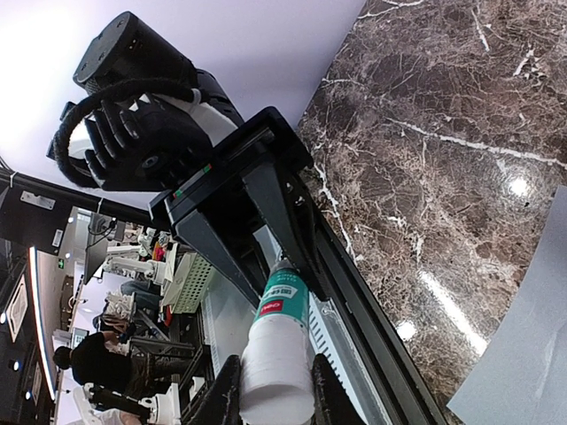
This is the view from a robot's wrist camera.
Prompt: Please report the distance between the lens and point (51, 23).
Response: 423 millimetres

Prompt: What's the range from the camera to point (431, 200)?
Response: 302 millimetres

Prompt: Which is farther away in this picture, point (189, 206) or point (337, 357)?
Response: point (337, 357)

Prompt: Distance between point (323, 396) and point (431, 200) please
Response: 290 millimetres

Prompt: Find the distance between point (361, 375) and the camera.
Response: 310 millimetres

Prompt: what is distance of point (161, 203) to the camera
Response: 178 millimetres

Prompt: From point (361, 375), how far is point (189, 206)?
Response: 284 millimetres

